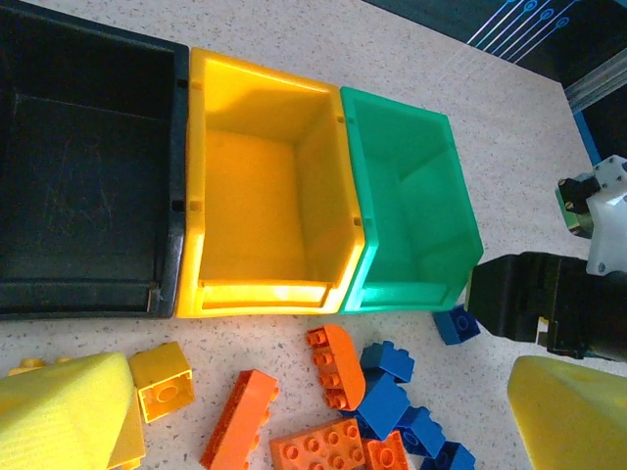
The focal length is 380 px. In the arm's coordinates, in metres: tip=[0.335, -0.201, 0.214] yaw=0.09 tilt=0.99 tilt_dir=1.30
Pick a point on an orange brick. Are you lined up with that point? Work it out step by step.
Orange brick: at (233, 440)
Where the gripper would land if it went straight down: (185, 392)
Error right in the image ≈ 0.030 m
Error up in the image ≈ -0.027 m
Image right, in the arm's axes = (cos(yaw), sin(yaw)) = (cos(0.09), sin(0.09)) = (0.996, 0.090)
Image up, in the arm's axes = (-sin(yaw), cos(yaw)) = (-0.090, 0.996)
Move = error right × image right + error up × image up = 0.030 × (0.996, 0.090) + (-0.027) × (-0.090, 0.996) = (0.032, -0.024) m
Target = tip + move = (0.335, -0.201) + (0.032, -0.024) = (0.367, -0.225) m
Length of the move = √(0.032² + (-0.024)²) = 0.040 m
Lined up (within 0.02 m)? 0.040 ≥ 0.02, so no
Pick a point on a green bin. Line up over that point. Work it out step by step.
Green bin: at (423, 250)
Where the gripper would land if it went straight down: (185, 392)
Error right in the image ≈ 0.208 m
Error up in the image ≈ 0.135 m
Image right, in the arm's axes = (cos(yaw), sin(yaw)) = (cos(0.09), sin(0.09)) = (0.996, 0.090)
Image up, in the arm's axes = (-sin(yaw), cos(yaw)) = (-0.090, 0.996)
Move = error right × image right + error up × image up = 0.208 × (0.996, 0.090) + 0.135 × (-0.090, 0.996) = (0.195, 0.153) m
Target = tip + move = (0.335, -0.201) + (0.195, 0.153) = (0.530, -0.048) m
Length of the move = √(0.195² + 0.153²) = 0.248 m
Lined up before the move (within 0.02 m)? 0.248 ≥ 0.02, so no
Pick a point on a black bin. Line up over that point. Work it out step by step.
Black bin: at (94, 93)
Where the gripper would land if it went straight down: (185, 392)
Error right in the image ≈ -0.097 m
Error up in the image ≈ 0.206 m
Image right, in the arm's axes = (cos(yaw), sin(yaw)) = (cos(0.09), sin(0.09)) = (0.996, 0.090)
Image up, in the arm's axes = (-sin(yaw), cos(yaw)) = (-0.090, 0.996)
Move = error right × image right + error up × image up = -0.097 × (0.996, 0.090) + 0.206 × (-0.090, 0.996) = (-0.115, 0.196) m
Target = tip + move = (0.335, -0.201) + (-0.115, 0.196) = (0.220, -0.005) m
Length of the move = √((-0.115)² + 0.196²) = 0.227 m
Lined up before the move (within 0.02 m)? 0.227 ≥ 0.02, so no
